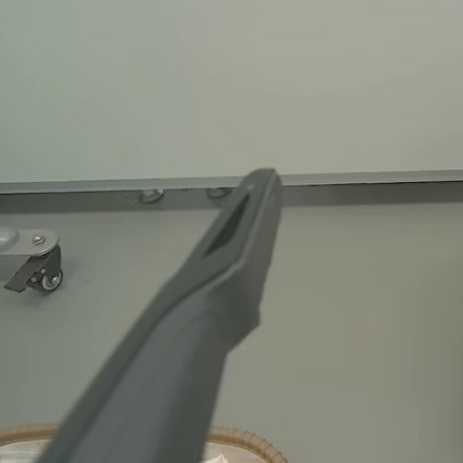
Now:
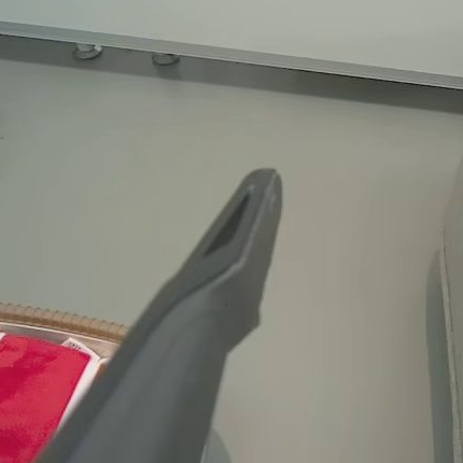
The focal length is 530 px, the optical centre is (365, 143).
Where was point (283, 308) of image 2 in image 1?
[353, 405]
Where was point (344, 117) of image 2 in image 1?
[382, 221]
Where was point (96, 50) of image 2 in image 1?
[159, 193]
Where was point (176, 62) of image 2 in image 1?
[228, 193]
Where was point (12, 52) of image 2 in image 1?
[87, 204]
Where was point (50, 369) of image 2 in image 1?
out of view
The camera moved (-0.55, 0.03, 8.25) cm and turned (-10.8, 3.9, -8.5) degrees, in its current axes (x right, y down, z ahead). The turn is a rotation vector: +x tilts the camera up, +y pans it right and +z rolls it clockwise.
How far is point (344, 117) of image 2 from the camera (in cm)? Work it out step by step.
In image 1: (382, 221)
Lens distortion: small
With the camera's turn undone = (382, 221) rotated by (10.8, -3.9, 8.5) degrees = (342, 120)
Shift in y = 120 - 117 = 3 px, too small to triangulate
Depth by eye ≈ 74.4 cm
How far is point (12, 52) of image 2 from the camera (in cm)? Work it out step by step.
In image 1: (87, 204)
Lens distortion: too large to triangulate
Depth by eye ≈ 77.2 cm
